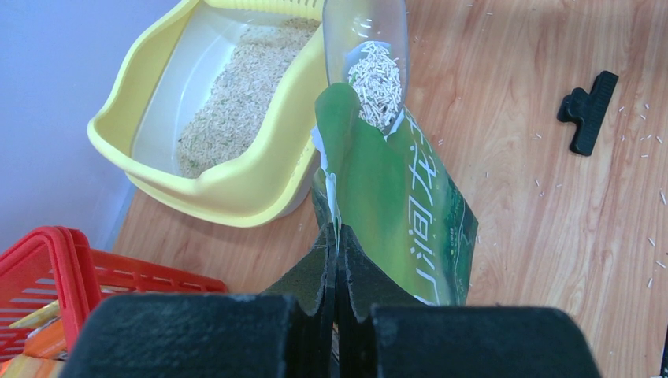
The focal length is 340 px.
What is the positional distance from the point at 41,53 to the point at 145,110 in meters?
0.137

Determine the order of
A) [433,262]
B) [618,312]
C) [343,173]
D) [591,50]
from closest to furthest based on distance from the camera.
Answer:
[343,173]
[433,262]
[618,312]
[591,50]

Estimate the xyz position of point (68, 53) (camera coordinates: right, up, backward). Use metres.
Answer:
(-0.372, 0.190, -0.461)

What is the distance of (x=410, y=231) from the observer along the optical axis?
202 mm

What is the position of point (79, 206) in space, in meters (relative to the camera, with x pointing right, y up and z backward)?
(-0.404, -0.022, -0.520)

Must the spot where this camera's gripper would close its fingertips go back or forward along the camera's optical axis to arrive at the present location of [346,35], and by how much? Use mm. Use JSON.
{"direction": "forward", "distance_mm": 79}

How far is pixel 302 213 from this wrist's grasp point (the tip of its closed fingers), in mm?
315

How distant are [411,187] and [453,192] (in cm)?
6.1

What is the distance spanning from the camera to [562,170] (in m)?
0.378

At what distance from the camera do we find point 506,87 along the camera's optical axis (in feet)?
1.376

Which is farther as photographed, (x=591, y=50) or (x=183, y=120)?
(x=183, y=120)

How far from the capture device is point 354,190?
0.165m

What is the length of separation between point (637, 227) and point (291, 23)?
0.524m

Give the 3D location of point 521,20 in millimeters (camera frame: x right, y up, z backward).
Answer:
(233, 221, -435)

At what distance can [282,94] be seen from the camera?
0.337 meters

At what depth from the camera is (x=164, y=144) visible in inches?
19.98

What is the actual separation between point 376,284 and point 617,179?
0.400 meters

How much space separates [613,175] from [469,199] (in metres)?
0.150

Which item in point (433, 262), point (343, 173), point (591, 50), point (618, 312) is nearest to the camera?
point (343, 173)

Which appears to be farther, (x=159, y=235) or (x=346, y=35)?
(x=159, y=235)

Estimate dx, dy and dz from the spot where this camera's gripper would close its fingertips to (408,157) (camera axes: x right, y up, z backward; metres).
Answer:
(0.044, 0.039, -0.066)

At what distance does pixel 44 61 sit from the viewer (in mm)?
439

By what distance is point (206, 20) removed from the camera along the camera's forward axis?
0.502 m

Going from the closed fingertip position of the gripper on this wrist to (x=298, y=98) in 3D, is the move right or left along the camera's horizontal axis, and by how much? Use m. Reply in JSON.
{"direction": "left", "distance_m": 0.042}

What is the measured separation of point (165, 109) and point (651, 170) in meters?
0.609

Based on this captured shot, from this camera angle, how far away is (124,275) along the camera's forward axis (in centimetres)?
30.4

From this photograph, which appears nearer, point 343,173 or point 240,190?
point 343,173
